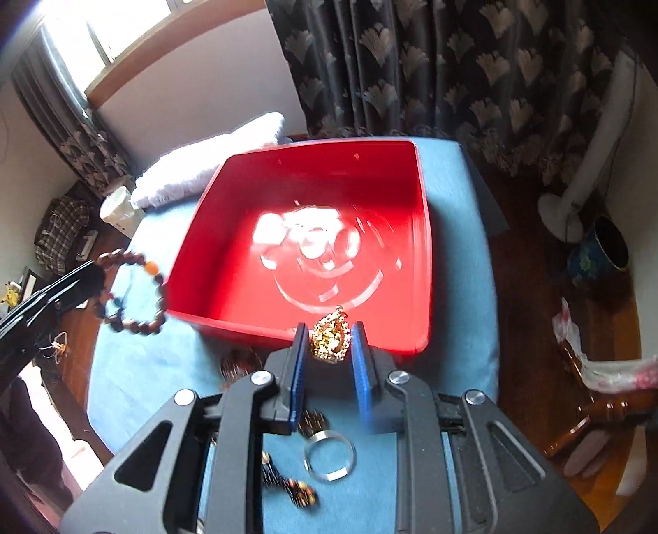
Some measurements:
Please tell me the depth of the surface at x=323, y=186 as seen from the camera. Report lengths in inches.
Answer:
12.8 inches
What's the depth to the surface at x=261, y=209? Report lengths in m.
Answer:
0.330 meters
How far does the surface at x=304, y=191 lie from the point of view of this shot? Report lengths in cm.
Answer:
32.9 centimeters
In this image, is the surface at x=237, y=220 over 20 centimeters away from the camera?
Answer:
yes
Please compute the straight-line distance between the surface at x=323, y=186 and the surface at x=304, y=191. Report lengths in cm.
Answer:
2.6 centimeters
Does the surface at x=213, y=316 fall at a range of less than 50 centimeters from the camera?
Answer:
yes
